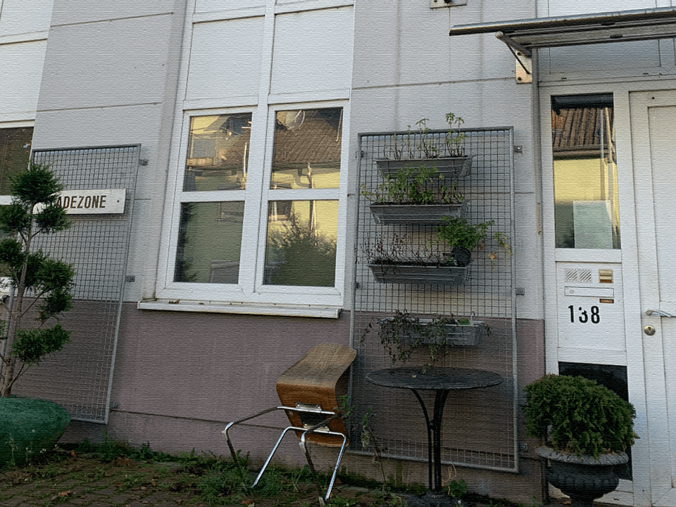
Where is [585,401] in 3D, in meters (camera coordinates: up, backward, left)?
(-0.81, -2.71, -1.35)

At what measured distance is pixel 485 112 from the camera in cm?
363

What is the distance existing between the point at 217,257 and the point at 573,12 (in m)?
3.33

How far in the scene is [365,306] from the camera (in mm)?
3614

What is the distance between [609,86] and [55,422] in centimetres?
461

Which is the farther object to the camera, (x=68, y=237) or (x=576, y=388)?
(x=68, y=237)

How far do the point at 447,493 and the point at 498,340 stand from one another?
1027mm

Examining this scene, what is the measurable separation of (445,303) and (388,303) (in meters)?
0.40

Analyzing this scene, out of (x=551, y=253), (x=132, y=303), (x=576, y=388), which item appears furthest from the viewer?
(x=132, y=303)

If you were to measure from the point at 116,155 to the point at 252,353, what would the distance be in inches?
86.1

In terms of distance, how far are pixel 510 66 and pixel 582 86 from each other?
51 cm

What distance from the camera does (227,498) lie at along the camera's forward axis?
3.10 meters

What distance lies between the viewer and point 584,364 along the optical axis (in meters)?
3.24

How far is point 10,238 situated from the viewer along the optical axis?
3.95m

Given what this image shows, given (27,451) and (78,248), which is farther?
(78,248)

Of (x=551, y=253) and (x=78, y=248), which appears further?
(x=78, y=248)

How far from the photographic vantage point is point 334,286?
12.7 feet

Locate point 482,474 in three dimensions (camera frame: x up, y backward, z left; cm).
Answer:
(-142, -321, -93)

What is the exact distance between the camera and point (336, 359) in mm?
3385

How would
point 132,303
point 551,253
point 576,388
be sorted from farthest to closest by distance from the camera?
point 132,303
point 551,253
point 576,388

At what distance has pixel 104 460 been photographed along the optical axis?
379cm

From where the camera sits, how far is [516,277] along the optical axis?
11.0 ft

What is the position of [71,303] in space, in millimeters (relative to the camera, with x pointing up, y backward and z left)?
(-401, -4070, 2149)
